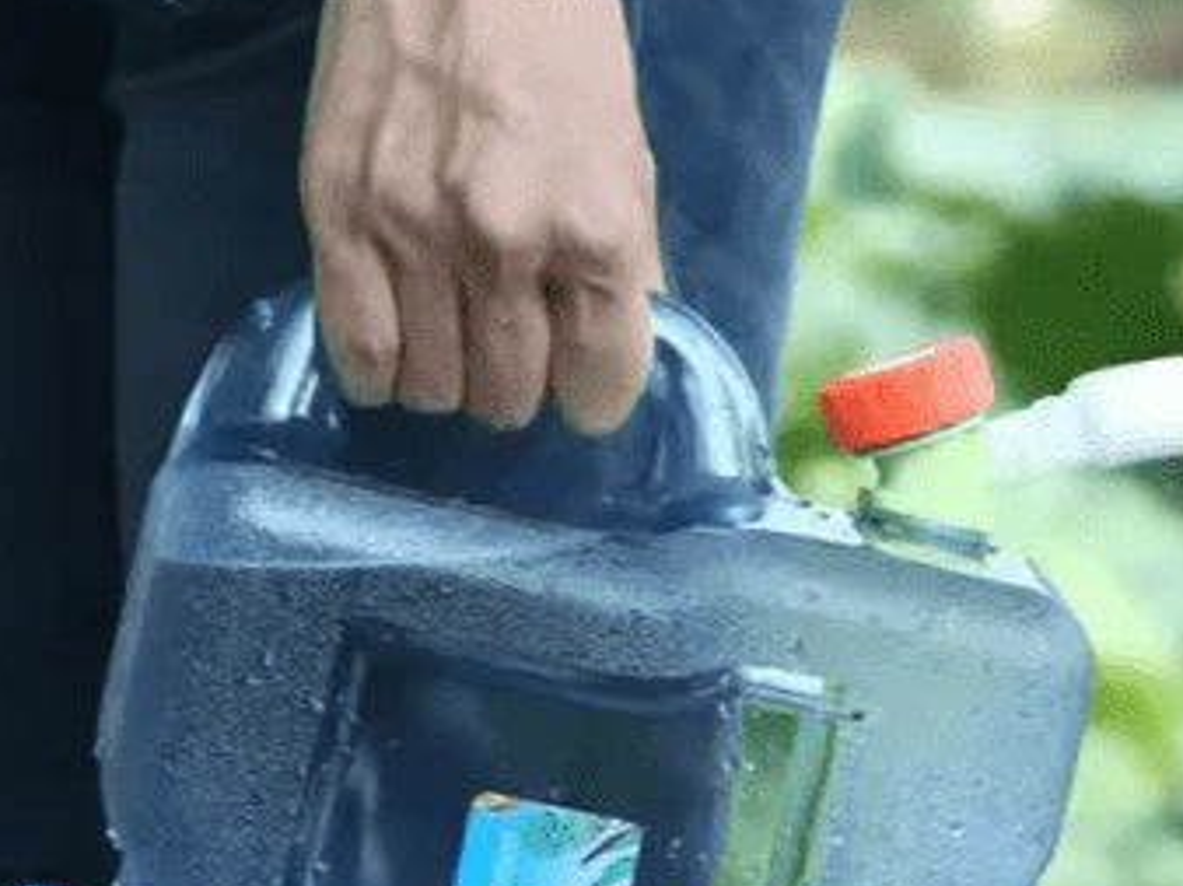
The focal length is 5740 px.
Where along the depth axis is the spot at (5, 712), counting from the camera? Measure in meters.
Looks like 1.53 m.
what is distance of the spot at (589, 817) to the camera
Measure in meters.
About 1.42 m.
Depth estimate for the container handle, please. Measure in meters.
I'd say 1.42 m.
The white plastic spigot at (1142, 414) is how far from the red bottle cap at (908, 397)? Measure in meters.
About 0.06 m.
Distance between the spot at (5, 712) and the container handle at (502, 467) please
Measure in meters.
Approximately 0.19 m.
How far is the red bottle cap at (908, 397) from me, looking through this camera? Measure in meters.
The red bottle cap at (908, 397) sits about 1.41 m away.
